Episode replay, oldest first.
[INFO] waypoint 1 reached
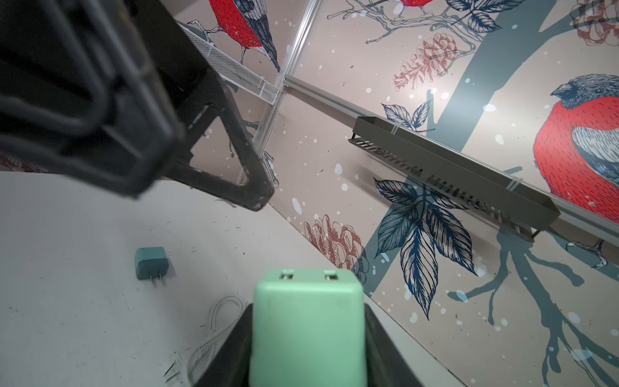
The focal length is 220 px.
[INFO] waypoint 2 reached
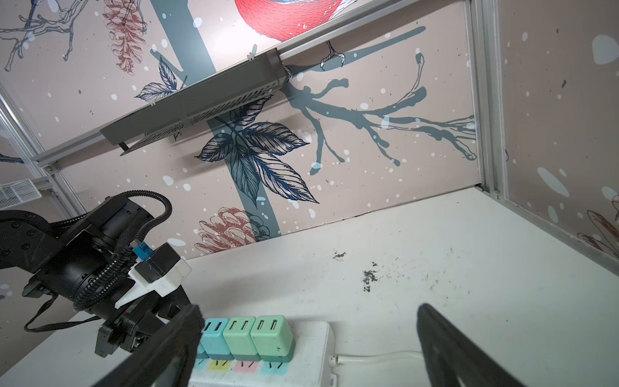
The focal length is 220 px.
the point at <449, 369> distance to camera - 74 millimetres
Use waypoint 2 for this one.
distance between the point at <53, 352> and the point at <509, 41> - 1122 millimetres
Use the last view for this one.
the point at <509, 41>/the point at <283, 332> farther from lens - The point at <509, 41>
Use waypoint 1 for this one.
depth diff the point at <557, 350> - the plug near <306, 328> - 374 millimetres
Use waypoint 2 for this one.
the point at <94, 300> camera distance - 263 millimetres
